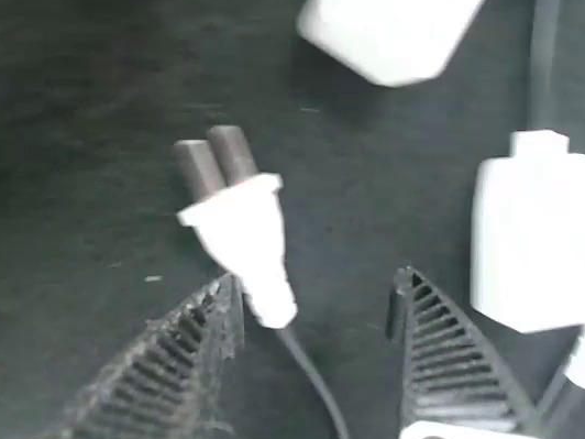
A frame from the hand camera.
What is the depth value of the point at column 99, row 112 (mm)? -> The distance from the camera to the point at column 99, row 112 comes out to 119 mm.
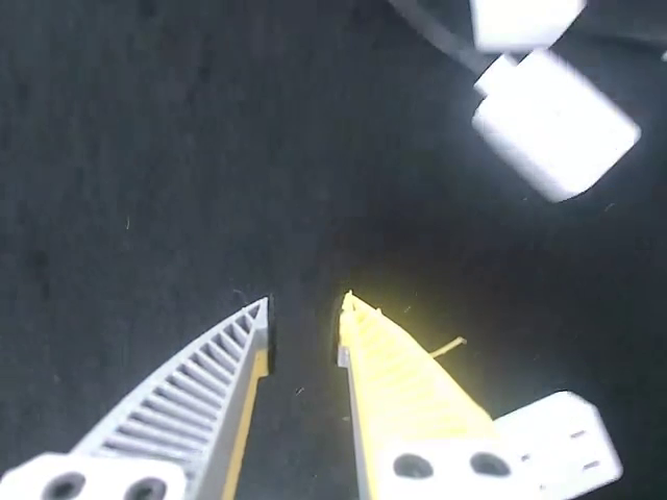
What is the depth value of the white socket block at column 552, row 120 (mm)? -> The distance from the camera to the white socket block at column 552, row 120 comes out to 171 mm.
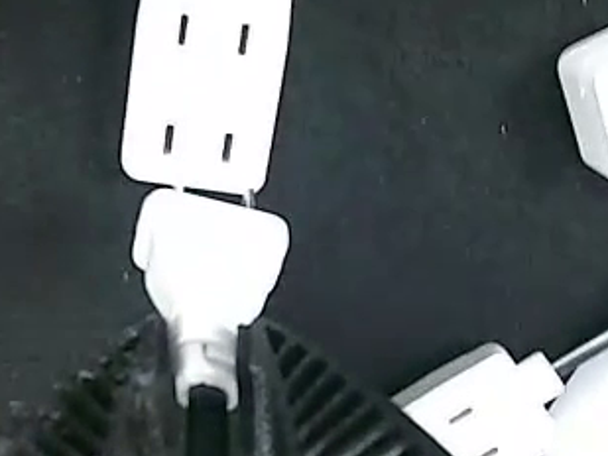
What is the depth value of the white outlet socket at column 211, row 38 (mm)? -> The distance from the camera to the white outlet socket at column 211, row 38 comes out to 174 mm.
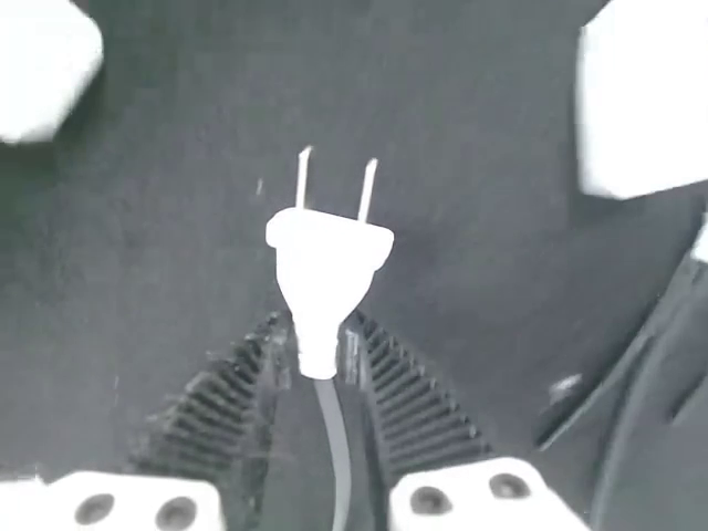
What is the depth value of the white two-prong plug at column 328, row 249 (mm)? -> The distance from the camera to the white two-prong plug at column 328, row 249 comes out to 122 mm.
